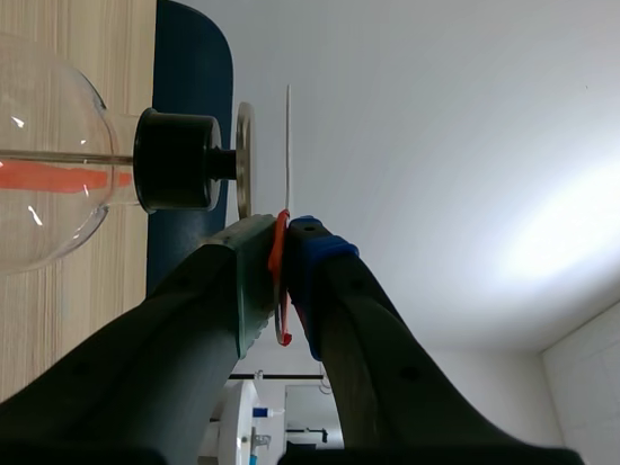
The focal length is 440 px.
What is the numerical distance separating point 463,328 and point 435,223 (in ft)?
3.23

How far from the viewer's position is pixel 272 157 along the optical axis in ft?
4.14

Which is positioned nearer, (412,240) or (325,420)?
(412,240)

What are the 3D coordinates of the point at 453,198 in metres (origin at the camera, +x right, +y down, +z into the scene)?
(0.464, -0.109, 1.406)

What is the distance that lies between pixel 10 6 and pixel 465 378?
104.09 inches

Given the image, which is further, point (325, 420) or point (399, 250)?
point (325, 420)

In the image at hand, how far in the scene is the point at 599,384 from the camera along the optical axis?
207.5 centimetres

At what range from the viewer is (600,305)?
6.587 feet

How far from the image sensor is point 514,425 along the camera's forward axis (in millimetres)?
2355

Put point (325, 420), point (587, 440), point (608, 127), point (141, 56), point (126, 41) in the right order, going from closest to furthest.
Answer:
point (126, 41)
point (141, 56)
point (608, 127)
point (587, 440)
point (325, 420)

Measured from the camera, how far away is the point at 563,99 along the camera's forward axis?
1.08m

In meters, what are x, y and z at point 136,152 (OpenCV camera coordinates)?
(-0.059, -0.027, 0.152)

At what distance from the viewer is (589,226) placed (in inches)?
59.41

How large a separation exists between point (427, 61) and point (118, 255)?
0.84 meters

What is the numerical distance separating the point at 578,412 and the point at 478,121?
6.097ft

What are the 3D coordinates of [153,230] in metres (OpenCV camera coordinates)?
(-0.201, -0.003, 0.575)

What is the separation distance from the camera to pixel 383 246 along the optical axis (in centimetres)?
164.8

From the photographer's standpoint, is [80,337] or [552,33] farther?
[552,33]

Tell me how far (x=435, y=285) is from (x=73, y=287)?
170.6cm

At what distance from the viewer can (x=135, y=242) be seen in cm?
49.1

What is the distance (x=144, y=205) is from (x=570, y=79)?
45.82 inches

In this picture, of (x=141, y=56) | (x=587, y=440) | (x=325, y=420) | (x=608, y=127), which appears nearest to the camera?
(x=141, y=56)

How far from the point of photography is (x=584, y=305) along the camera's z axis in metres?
2.02
